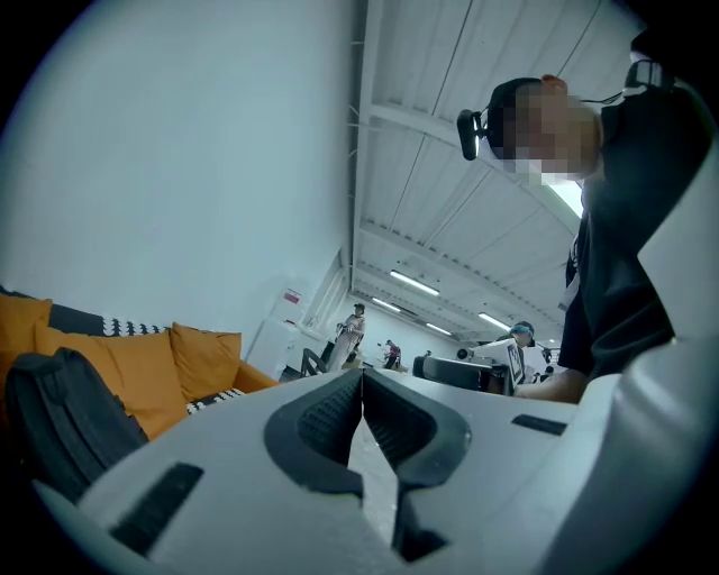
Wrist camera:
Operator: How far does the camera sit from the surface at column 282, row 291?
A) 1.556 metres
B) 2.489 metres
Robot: A
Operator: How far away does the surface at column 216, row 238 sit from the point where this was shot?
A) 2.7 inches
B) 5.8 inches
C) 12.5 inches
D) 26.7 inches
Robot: D
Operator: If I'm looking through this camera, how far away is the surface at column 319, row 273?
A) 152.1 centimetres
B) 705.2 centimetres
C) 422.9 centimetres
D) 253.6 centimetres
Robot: D
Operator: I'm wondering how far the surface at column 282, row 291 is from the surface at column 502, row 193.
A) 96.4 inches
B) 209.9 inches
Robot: A
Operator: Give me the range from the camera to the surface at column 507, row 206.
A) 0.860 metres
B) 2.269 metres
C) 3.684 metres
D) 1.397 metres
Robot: D
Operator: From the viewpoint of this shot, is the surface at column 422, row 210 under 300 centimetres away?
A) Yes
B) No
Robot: A
